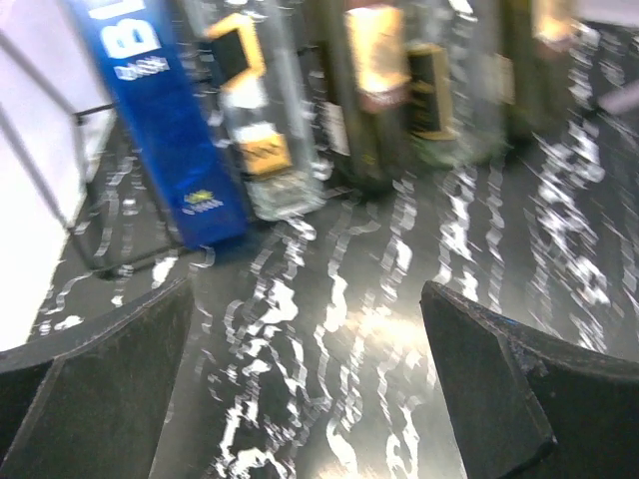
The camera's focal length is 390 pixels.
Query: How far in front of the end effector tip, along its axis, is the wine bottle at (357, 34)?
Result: 0.236 m
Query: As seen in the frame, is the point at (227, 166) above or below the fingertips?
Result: Above
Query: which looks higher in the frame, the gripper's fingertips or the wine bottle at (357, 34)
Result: The wine bottle at (357, 34)
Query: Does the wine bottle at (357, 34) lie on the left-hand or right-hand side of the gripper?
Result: Right
